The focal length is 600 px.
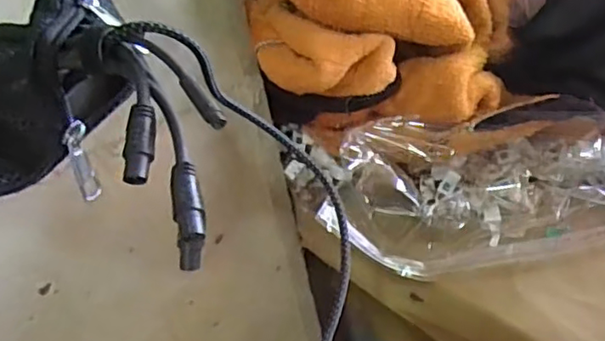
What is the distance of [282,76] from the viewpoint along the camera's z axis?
0.575 meters

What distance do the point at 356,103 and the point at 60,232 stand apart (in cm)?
26.0

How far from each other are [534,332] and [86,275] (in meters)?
0.371

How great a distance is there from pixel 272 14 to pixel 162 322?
0.305 m

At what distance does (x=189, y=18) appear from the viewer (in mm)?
538

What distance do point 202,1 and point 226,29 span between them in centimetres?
3.3

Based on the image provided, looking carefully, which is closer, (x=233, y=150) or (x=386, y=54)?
(x=386, y=54)

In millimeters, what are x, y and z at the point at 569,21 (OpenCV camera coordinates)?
(272, -152, 570)

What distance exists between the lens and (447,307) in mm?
521

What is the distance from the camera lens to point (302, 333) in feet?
2.466

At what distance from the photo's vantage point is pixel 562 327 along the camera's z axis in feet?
1.522

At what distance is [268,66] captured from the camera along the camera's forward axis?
580 mm

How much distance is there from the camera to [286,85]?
1.890 ft

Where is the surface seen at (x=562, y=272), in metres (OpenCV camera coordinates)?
(0.231, 0.092, 0.509)

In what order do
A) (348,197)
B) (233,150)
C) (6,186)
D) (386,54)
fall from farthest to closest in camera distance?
1. (233,150)
2. (386,54)
3. (348,197)
4. (6,186)

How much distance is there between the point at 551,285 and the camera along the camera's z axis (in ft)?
1.641

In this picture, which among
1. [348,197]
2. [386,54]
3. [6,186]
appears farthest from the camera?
[386,54]

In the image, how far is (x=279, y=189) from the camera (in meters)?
0.663

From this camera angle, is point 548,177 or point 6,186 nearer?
point 6,186

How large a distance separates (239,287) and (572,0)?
45.5 cm

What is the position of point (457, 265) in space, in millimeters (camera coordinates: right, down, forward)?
(120, 73, 455)

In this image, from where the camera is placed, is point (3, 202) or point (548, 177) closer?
point (3, 202)

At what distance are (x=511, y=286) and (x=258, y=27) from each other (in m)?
0.336
